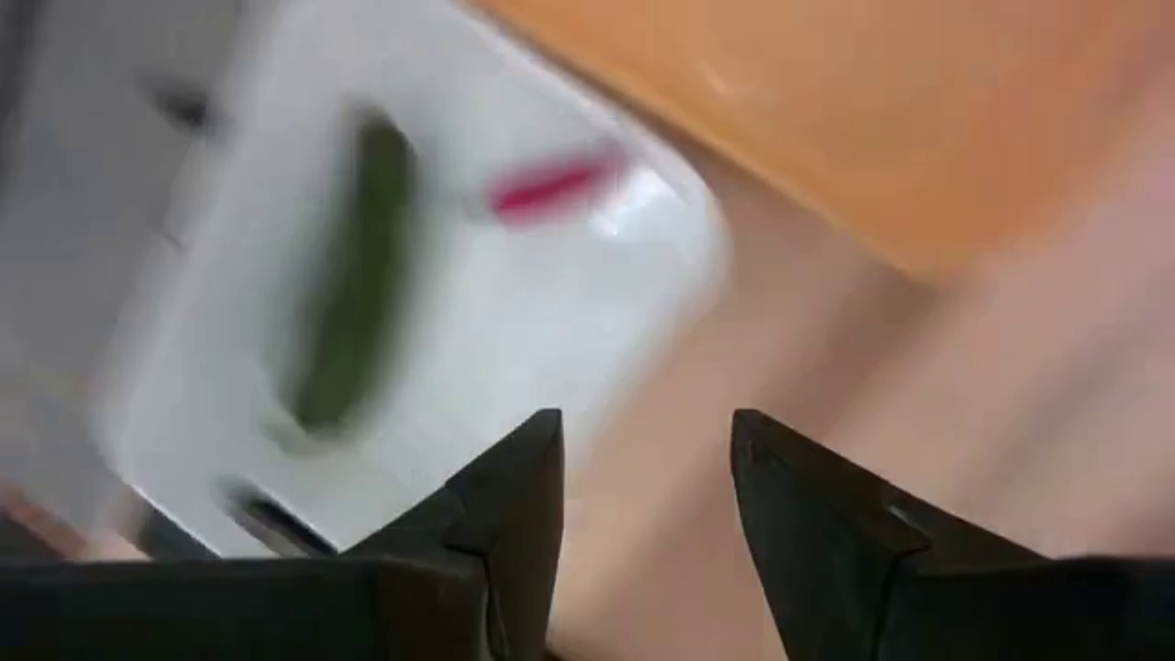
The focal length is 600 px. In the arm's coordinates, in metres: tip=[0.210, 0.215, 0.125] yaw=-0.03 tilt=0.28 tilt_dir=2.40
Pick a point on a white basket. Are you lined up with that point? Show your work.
White basket: at (461, 276)
Spot straight below the gripper: (692, 332)
Error right in the image: about -0.095 m
Error up in the image: about 0.021 m
Image right, in the arm's axes = (cos(yaw), sin(yaw)) = (cos(-0.03), sin(-0.03)) = (1.000, -0.030)
Image up, in the arm's axes = (-sin(yaw), cos(yaw)) = (0.030, 1.000)
Move = error right * image right + error up * image up = -0.095 * (1.000, -0.030) + 0.021 * (0.030, 1.000) = (-0.094, 0.024) m
Target = tip + move = (0.210, 0.215) + (-0.094, 0.024) = (0.116, 0.239) m
Length of the move = sqrt((-0.094)^2 + 0.024^2) = 0.097 m
Lined up (within 0.02 m)? 0.097 >= 0.02, so no
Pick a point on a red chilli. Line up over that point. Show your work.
Red chilli: at (548, 184)
Spot straight below the gripper: (692, 332)
Error right in the image: about -0.057 m
Error up in the image: about 0.057 m
Image right, in the arm's axes = (cos(yaw), sin(yaw)) = (cos(-0.03), sin(-0.03)) = (1.000, -0.030)
Image up, in the arm's axes = (-sin(yaw), cos(yaw)) = (0.030, 1.000)
Move = error right * image right + error up * image up = -0.057 * (1.000, -0.030) + 0.057 * (0.030, 1.000) = (-0.055, 0.059) m
Target = tip + move = (0.210, 0.215) + (-0.055, 0.059) = (0.155, 0.274) m
Length of the move = sqrt((-0.055)^2 + 0.059^2) = 0.081 m
Lined up to begin with (within 0.02 m)? 0.081 >= 0.02, so no
